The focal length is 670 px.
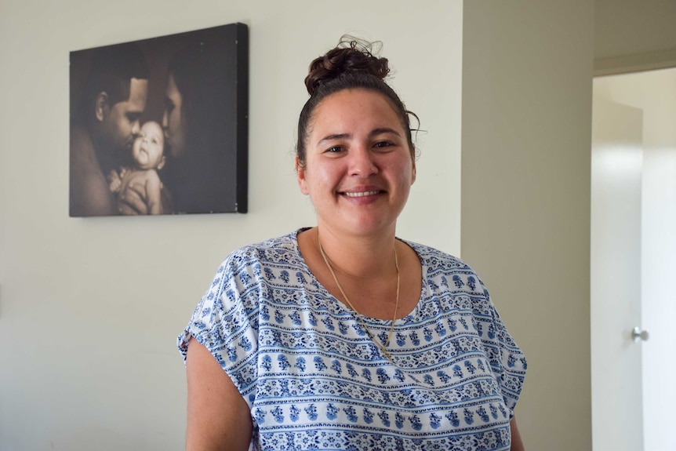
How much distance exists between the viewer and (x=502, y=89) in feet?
6.66

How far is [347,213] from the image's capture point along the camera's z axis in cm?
126

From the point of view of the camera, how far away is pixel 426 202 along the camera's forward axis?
192cm

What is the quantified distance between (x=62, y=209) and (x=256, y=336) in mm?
1929

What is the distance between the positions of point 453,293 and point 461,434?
0.30m

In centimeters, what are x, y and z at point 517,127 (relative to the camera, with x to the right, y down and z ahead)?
(56, -31, 210)

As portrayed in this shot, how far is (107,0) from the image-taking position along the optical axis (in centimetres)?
259

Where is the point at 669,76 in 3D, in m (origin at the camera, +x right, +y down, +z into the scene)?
(1.94, -0.87, 3.93)

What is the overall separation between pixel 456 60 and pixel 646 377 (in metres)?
2.51

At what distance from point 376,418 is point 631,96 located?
3.11m

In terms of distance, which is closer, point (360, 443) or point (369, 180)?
point (360, 443)

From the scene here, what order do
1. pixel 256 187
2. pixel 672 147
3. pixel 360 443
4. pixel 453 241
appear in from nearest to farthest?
pixel 360 443 → pixel 453 241 → pixel 256 187 → pixel 672 147

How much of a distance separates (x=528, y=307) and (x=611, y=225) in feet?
4.51

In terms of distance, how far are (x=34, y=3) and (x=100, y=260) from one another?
115 centimetres

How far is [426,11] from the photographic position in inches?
75.3

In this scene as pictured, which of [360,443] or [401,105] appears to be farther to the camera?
[401,105]

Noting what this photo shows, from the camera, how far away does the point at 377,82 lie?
4.41 feet

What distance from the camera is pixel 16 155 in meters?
2.91

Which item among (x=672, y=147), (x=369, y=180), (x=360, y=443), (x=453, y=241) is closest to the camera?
(x=360, y=443)

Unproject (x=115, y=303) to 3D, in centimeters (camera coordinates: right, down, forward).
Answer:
(-85, 30, 258)

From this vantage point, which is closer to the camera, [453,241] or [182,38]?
[453,241]

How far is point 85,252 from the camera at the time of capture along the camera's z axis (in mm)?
2676

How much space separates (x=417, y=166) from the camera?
193 centimetres
